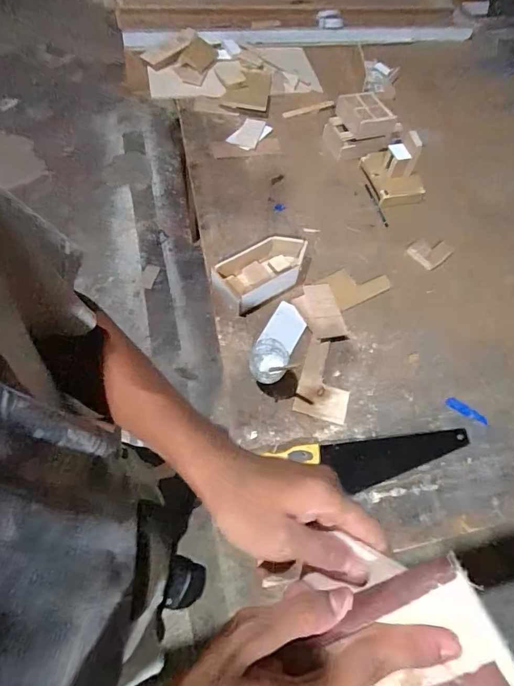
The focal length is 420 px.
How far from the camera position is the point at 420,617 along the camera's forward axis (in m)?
0.24

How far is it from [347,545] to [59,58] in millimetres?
2661

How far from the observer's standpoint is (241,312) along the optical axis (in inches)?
32.09

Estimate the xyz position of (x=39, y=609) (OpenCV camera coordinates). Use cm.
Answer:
(-13.4, 16.3, 28.1)

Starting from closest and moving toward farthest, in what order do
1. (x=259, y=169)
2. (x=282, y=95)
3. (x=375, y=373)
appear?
(x=375, y=373) < (x=259, y=169) < (x=282, y=95)

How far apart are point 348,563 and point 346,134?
1.00m

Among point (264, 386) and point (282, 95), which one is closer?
point (264, 386)

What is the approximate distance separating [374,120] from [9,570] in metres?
1.07

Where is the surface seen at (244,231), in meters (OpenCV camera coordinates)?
(-0.027, -0.255, 0.935)

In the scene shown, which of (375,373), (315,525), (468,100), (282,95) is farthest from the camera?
(468,100)

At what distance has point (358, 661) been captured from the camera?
23.4 centimetres

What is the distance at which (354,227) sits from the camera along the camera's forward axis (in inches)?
37.50

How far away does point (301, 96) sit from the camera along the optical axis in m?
1.14

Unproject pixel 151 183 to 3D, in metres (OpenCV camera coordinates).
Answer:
(-0.508, -0.780, 1.991)

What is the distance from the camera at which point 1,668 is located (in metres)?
0.25

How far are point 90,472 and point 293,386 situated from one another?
1.506 ft

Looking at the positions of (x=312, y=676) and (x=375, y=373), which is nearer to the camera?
(x=312, y=676)

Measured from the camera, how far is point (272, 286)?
818 mm

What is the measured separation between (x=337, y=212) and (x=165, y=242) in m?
1.05

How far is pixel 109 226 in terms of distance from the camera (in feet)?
6.22

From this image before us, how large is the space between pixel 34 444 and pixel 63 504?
55 millimetres

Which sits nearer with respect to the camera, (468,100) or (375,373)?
(375,373)

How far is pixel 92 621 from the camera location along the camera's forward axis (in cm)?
35.0
